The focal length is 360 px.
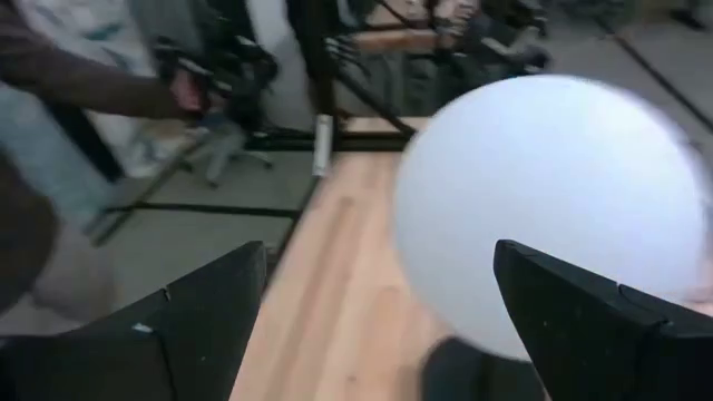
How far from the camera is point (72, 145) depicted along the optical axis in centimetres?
201.7

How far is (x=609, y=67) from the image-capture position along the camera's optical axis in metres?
2.875

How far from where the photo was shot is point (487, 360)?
0.391 m

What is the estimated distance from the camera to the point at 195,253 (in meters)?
1.916

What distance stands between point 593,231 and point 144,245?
2.251 m

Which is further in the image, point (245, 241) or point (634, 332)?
point (245, 241)

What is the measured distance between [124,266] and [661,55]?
4157 millimetres

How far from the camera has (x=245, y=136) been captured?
3.326ft

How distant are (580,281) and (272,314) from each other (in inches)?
21.72

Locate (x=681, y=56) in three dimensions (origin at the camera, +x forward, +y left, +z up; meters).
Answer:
(2.864, -2.601, 1.121)

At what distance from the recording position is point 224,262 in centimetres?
8.8

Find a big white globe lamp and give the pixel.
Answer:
(557, 212)

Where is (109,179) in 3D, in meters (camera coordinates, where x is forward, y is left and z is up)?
(2.287, 1.558, 0.109)

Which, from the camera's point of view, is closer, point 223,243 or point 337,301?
point 337,301

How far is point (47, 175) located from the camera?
184.3cm

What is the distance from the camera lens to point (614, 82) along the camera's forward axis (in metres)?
2.674

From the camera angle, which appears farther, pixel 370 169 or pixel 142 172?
pixel 142 172

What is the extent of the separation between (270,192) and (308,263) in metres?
1.654
